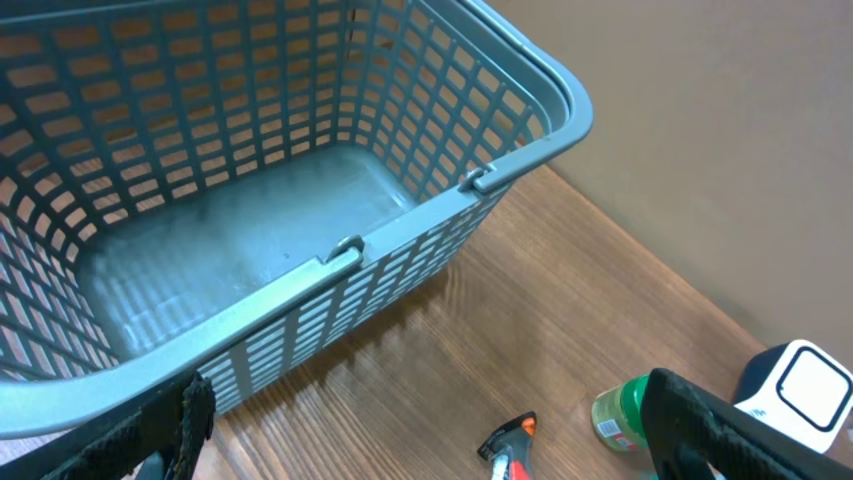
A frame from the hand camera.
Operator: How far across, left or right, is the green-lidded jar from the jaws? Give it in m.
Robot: right: 0.202
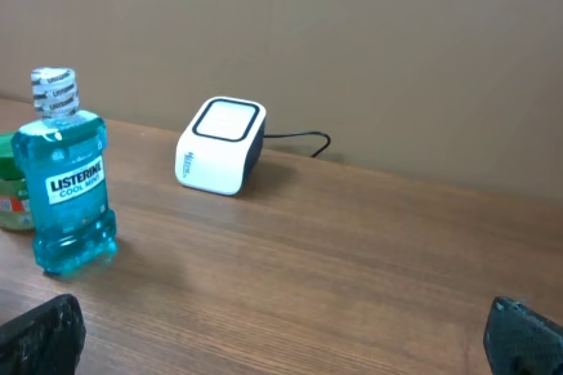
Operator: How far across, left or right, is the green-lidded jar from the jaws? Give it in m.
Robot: left: 0.263
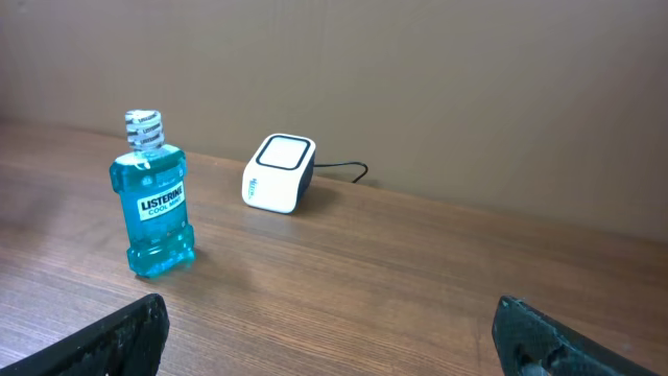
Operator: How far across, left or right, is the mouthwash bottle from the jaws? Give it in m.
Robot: left: 0.176
